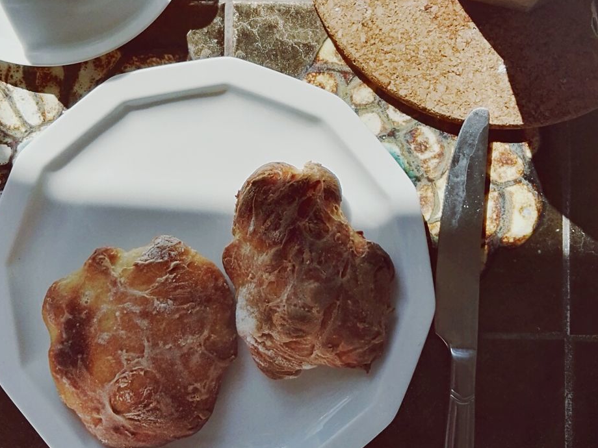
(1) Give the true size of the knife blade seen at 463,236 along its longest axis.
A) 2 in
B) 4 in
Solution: B
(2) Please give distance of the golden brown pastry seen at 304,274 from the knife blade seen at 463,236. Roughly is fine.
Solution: 3 in
